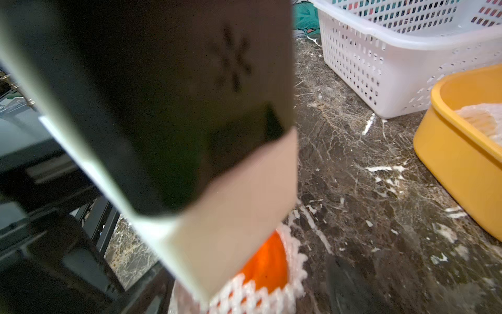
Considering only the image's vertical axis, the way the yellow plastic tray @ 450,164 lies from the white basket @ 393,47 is down.
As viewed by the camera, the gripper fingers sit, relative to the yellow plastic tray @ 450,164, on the left.
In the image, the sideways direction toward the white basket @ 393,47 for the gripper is right.
